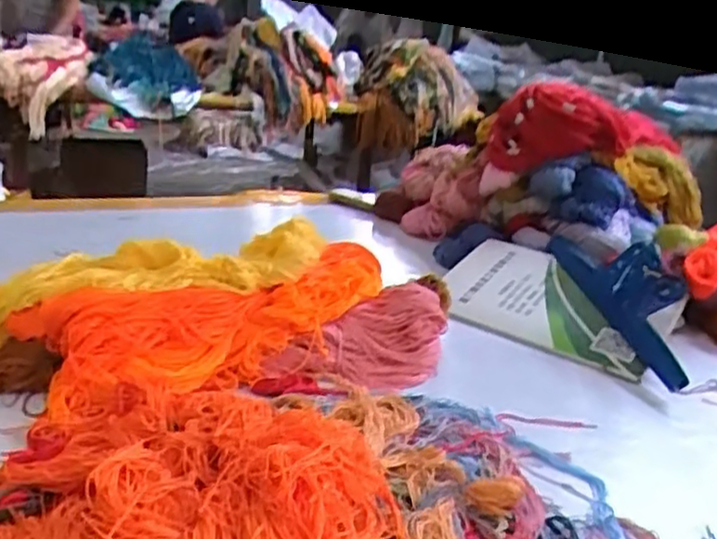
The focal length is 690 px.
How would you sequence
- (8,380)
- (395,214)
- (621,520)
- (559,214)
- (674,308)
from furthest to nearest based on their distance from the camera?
(395,214) > (559,214) > (674,308) > (8,380) > (621,520)

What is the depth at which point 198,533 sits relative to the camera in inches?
16.48

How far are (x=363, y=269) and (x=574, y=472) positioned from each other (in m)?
0.337

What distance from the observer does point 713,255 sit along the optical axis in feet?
3.333

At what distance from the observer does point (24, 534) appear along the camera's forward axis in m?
0.463

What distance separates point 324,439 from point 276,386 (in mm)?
225

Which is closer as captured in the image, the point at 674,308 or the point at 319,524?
the point at 319,524

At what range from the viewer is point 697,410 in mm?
796

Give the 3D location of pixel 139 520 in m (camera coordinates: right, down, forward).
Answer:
(-0.136, 0.156, 0.431)

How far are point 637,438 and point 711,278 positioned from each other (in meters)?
0.380

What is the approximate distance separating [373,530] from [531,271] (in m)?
0.655

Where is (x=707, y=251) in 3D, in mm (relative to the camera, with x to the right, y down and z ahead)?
(515, -27, 1025)

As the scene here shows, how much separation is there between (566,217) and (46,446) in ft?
2.820

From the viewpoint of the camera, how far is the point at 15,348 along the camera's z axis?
671 millimetres

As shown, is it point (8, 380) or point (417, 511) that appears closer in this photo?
point (417, 511)

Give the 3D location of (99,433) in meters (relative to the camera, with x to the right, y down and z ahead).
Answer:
(-0.214, 0.136, 0.575)

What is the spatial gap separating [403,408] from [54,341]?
13.48 inches

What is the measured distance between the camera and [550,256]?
107.7 centimetres

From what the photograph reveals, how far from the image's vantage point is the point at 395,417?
0.634 meters

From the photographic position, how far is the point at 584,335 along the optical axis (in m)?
0.903

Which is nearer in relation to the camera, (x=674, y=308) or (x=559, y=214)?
(x=674, y=308)

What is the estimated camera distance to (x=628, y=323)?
907mm

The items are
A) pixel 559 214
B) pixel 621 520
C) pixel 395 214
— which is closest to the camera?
pixel 621 520
